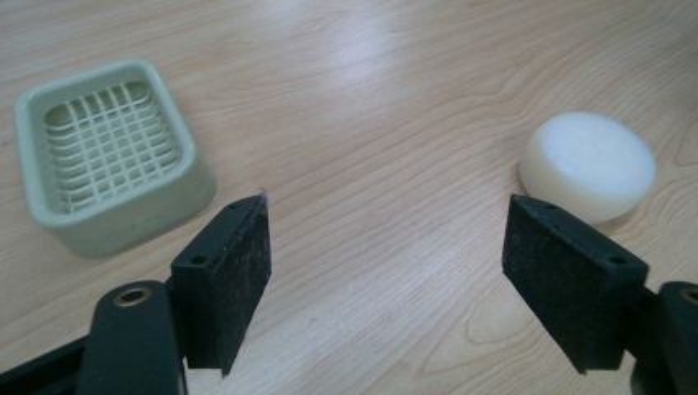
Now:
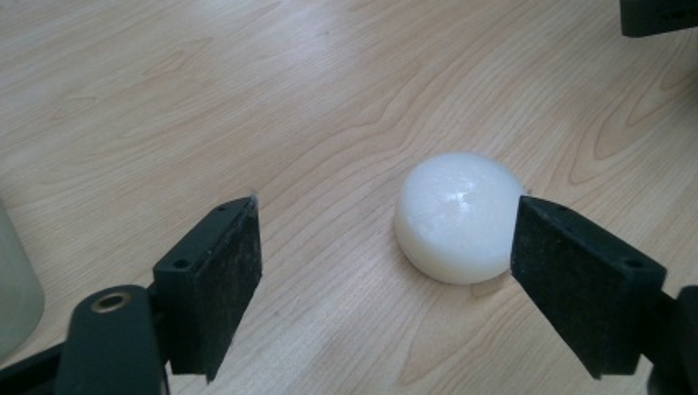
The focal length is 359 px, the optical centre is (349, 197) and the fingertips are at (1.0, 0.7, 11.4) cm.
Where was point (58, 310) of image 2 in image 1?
[228, 192]
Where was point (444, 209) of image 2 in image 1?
[578, 151]
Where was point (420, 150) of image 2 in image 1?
[536, 119]
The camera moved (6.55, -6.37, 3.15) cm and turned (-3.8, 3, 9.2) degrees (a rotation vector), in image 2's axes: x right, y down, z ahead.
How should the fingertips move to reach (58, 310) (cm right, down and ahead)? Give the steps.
In image 1: (228, 192)
Lens distortion: small
Without the rotation = (228, 192) rotated by (3.8, -3, -9.2) degrees = (205, 189)
Disparity in x = 205 − 58 = 147 px
Pixels from centre = 205 − 349 = -144 px
Depth = (focal length × move right − pixels from centre × move ahead) / disparity = (359 × 6.55 − (-144) × 3.15) / 147 = (2351.45 − (-453.6)) / 147 = 2805.05 / 147 = 19.1 cm
Right of the camera ≈ -15.7 cm
Down from the camera ≈ 6.0 cm
From the fingertips = (right, down, depth) − fingertips = (-15.7, 6.0, 19.1) − (1.0, 0.7, 11.4) = (-16.7, 5.3, 7.7) cm
Would closing now pinch that exact spot? no
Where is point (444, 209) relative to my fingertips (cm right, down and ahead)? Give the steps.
In image 1: (578, 151)
Lens distortion: small
Without the rotation = (578, 151) rotated by (3.8, -3, -9.2) degrees = (544, 94)
Disparity in y = 94 − 209 = -115 px
Pixels from centre = 94 − 197 = -103 px
Depth = (focal length × move down − pixels from centre × move ahead) / disparity = (359 × (-6.37) − (-103) × 3.15) / (-115) = (-2286.83 − (-324.45)) / (-115) = -1962.38 / (-115) = 17.1 cm
Right of the camera = (x − centre x) × depth / focal length = (444 − 349) × 17.1 / 359 = 4.5 cm
Down from the camera = (y − centre y) × depth / focal length = (209 − 197) × 17.1 / 359 = 0.6 cm
From the fingertips = (right, down, depth) − fingertips = (4.5, 0.6, 17.1) − (1.0, 0.7, 11.4) = (3.5, -0.1, 5.7) cm
Would closing now pinch that exact spot? no
